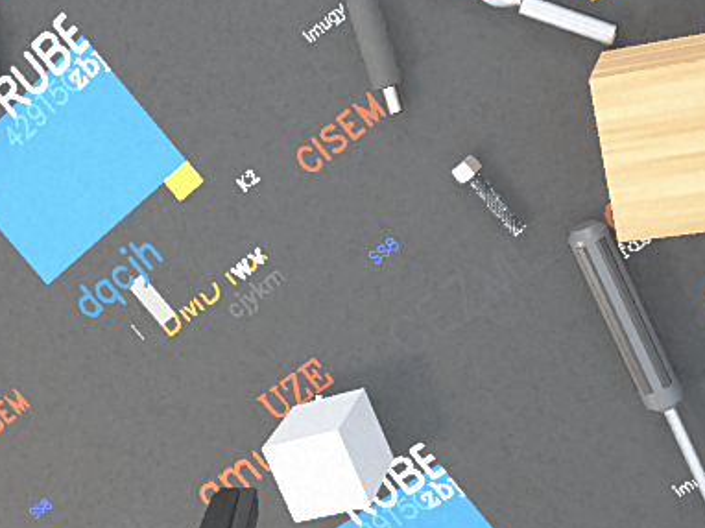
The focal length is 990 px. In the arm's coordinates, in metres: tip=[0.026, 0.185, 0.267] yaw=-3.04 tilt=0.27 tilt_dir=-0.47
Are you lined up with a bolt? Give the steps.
Bolt: pixel (488, 192)
Where the gripper would land: (606, 153)
Gap right in the image ~ -0.044 m
Gap up in the image ~ -0.031 m
Image right, in the arm's axes = (cos(yaw), sin(yaw)) = (cos(-3.04), sin(-3.04)) = (-0.995, -0.101)
Image up, in the arm's axes = (-sin(yaw), cos(yaw)) = (0.101, -0.995)
Move = gap right * image right + gap up * image up = -0.044 * (-0.995, -0.101) + (-0.031) * (0.101, -0.995) = (0.041, 0.035) m
Goal = tip + move = (0.026, 0.185) + (0.041, 0.035) = (0.067, 0.220) m
Distance to move = sqrt(0.041**2 + 0.035**2) = 0.054 m
Lined up (within 0.02 m)? 0.054 >= 0.02, so no
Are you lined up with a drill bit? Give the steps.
Drill bit: pixel (525, 2)
Where the gripper would land: (606, 153)
Gap right in the image ~ -0.033 m
Gap up in the image ~ 0.039 m
Image right, in the arm's axes = (cos(yaw), sin(yaw)) = (cos(-3.04), sin(-3.04)) = (-0.995, -0.101)
Image up, in the arm's axes = (-sin(yaw), cos(yaw)) = (0.101, -0.995)
Move = gap right * image right + gap up * image up = -0.033 * (-0.995, -0.101) + 0.039 * (0.101, -0.995) = (0.037, -0.035) m
Goal = tip + move = (0.026, 0.185) + (0.037, -0.035) = (0.063, 0.150) m
Distance to move = sqrt(0.037**2 + (-0.035)**2) = 0.051 m
Lined up (within 0.02 m)? 0.051 >= 0.02, so no
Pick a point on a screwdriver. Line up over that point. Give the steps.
Screwdriver: pixel (641, 348)
Where the gripper would land: (606, 153)
Gap right in the image ~ 0.015 m
Gap up in the image ~ -0.082 m
Image right, in the arm's axes = (cos(yaw), sin(yaw)) = (cos(-3.04), sin(-3.04)) = (-0.995, -0.101)
Image up, in the arm's axes = (-sin(yaw), cos(yaw)) = (0.101, -0.995)
Move = gap right * image right + gap up * image up = 0.015 * (-0.995, -0.101) + (-0.082) * (0.101, -0.995) = (-0.023, 0.080) m
Goal = tip + move = (0.026, 0.185) + (-0.023, 0.080) = (0.003, 0.265) m
Distance to move = sqrt((-0.023)**2 + 0.080**2) = 0.083 m
Lined up before moving (within 0.02 m)? 0.083 >= 0.02, so no
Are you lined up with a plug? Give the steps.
Plug: pixel (375, 43)
Where the gripper would land: (606, 153)
Gap right in the image ~ -0.086 m
Gap up in the image ~ 0.023 m
Image right, in the arm's axes = (cos(yaw), sin(yaw)) = (cos(-3.04), sin(-3.04)) = (-0.995, -0.101)
Image up, in the arm's axes = (-sin(yaw), cos(yaw)) = (0.101, -0.995)
Move = gap right * image right + gap up * image up = -0.086 * (-0.995, -0.101) + 0.023 * (0.101, -0.995) = (0.088, -0.014) m
Goal = tip + move = (0.026, 0.185) + (0.088, -0.014) = (0.114, 0.171) m
Distance to move = sqrt(0.088**2 + (-0.014)**2) = 0.089 m
Lined up (within 0.02 m)? 0.089 >= 0.02, so no
